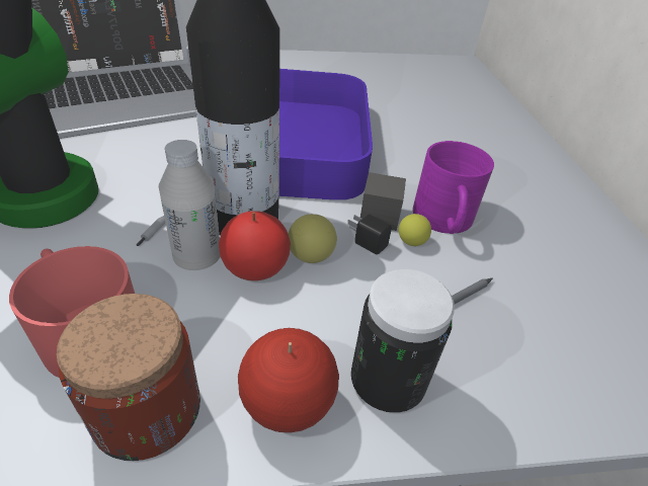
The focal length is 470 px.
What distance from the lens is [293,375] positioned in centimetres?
35.0

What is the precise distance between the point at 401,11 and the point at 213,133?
2530 mm

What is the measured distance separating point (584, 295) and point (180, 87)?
71.8 cm

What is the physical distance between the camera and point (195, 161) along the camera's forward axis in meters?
0.454

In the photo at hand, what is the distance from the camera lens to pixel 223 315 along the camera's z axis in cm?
48.0

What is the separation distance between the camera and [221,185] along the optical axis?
1.691 feet

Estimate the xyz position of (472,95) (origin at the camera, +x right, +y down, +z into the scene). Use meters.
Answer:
(0.297, -0.295, 0.933)

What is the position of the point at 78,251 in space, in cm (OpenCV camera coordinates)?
(-22.5, 0.8, 42.7)

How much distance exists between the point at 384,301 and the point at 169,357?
15.9 centimetres

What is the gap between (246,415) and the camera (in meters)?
0.401

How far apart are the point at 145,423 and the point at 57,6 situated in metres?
0.757

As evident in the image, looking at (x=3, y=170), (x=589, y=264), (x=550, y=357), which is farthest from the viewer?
(x=589, y=264)

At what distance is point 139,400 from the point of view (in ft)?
1.025

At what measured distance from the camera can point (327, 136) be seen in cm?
76.4

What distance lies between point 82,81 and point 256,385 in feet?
2.371

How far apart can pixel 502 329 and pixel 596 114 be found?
42.9cm

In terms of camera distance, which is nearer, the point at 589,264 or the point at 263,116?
the point at 263,116

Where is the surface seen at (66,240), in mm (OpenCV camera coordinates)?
(-301, -3, 544)

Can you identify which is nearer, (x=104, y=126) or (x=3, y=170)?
(x=3, y=170)

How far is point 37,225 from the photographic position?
55.0 cm

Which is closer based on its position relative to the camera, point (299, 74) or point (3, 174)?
point (3, 174)

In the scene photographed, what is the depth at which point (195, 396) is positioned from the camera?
0.380 meters

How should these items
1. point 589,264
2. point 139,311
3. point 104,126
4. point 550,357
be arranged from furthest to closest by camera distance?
point 104,126 → point 589,264 → point 550,357 → point 139,311
